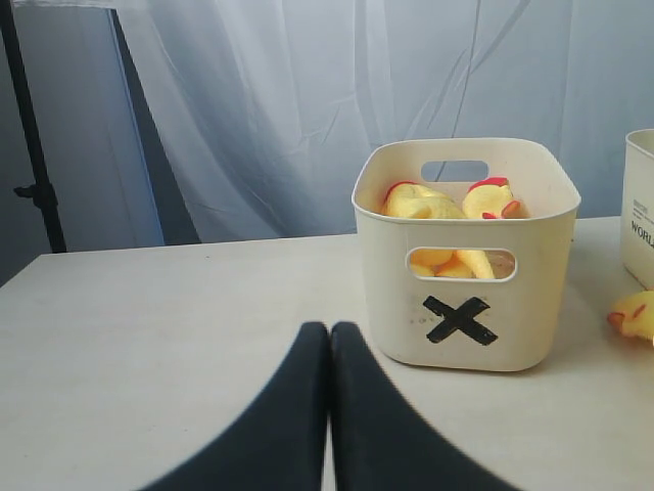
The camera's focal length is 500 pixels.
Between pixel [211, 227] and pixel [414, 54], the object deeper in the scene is pixel [211, 227].
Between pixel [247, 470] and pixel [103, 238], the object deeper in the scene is pixel [103, 238].
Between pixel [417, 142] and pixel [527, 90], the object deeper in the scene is pixel [527, 90].
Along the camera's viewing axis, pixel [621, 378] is 41.4 cm out.
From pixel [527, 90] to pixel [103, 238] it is 83.5 cm.
